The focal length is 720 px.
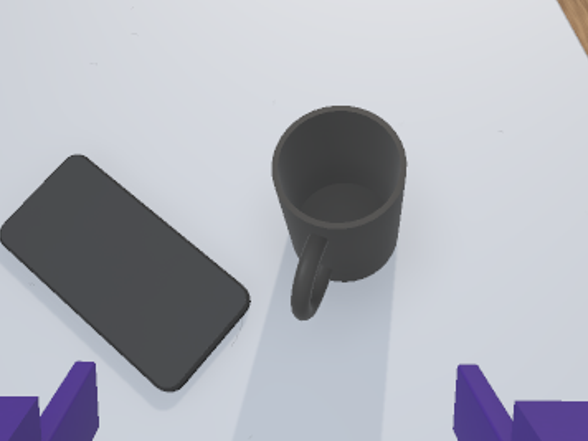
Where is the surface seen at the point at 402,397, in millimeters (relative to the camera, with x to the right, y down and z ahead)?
(60, 98, 401)

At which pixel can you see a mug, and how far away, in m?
[339, 185], 0.443 m

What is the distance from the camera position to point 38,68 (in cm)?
49.8

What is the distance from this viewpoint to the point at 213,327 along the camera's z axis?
1.363 ft

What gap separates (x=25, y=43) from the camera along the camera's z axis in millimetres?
506

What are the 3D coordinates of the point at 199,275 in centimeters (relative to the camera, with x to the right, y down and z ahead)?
(-5.7, 3.3, 42.7)

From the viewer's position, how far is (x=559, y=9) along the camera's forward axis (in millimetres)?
474

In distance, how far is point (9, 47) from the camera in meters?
0.507

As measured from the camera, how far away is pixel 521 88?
45.8cm

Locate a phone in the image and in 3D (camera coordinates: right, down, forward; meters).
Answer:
[126, 271], at (-0.102, 0.031, 0.432)

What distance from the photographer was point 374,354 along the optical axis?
0.410 m

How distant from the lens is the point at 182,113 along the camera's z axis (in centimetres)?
47.5
